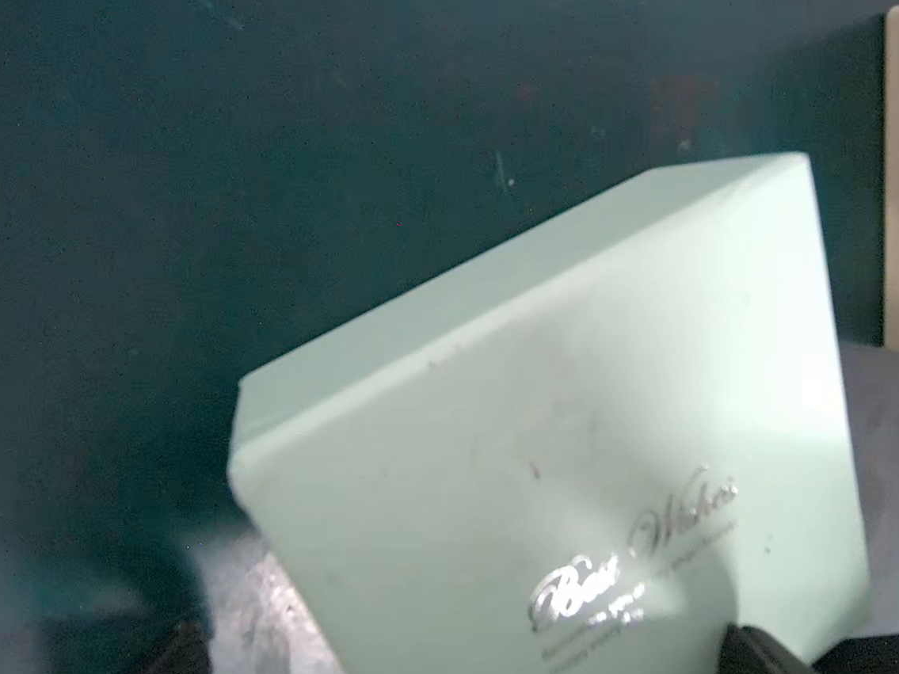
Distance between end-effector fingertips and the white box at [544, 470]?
Roughly 0.043 m.
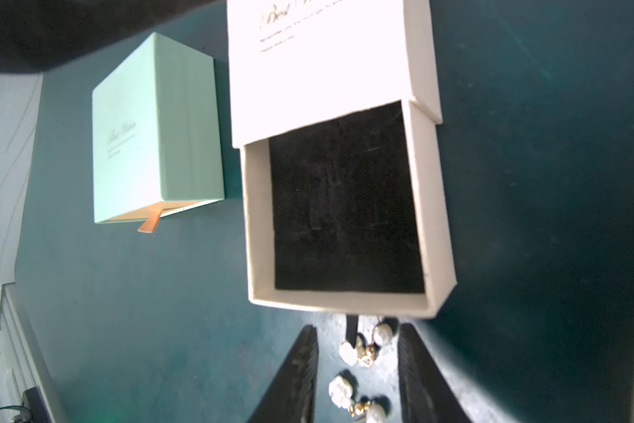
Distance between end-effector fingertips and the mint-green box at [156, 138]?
Roughly 0.144 m.
